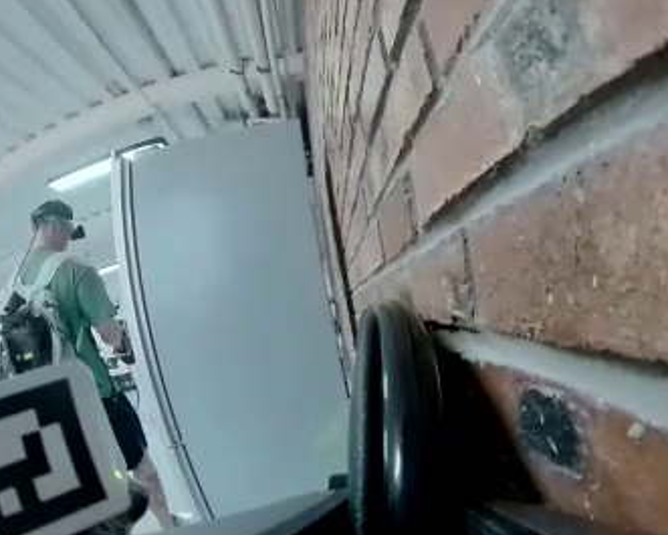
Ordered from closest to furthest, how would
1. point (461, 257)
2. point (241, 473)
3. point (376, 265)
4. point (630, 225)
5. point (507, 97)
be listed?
point (630, 225), point (507, 97), point (461, 257), point (376, 265), point (241, 473)

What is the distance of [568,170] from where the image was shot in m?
0.058

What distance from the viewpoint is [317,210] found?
2.750ft

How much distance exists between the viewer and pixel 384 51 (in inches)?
7.62

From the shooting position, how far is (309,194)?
81.3cm

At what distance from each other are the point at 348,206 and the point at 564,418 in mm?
501

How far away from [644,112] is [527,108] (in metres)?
0.035

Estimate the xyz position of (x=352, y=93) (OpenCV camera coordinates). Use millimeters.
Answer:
(14, -197, 340)

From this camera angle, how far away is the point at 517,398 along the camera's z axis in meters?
0.082

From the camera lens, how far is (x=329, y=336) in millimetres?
769

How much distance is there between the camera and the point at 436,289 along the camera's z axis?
0.158 m

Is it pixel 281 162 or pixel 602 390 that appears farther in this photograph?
pixel 281 162

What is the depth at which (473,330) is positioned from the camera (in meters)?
0.120

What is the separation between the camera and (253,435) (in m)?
0.736

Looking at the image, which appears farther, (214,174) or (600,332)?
(214,174)

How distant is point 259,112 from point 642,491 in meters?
2.719

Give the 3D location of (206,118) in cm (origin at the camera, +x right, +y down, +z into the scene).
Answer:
(-116.3, -136.3, 275.5)

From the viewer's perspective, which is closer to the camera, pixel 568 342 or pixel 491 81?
pixel 568 342

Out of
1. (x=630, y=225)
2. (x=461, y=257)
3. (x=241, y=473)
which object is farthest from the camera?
(x=241, y=473)

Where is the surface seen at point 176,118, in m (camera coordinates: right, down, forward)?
(-1.370, -1.311, 2.587)

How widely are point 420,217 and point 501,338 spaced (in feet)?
0.305

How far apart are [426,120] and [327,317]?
2.184ft

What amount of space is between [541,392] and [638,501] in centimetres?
4.0
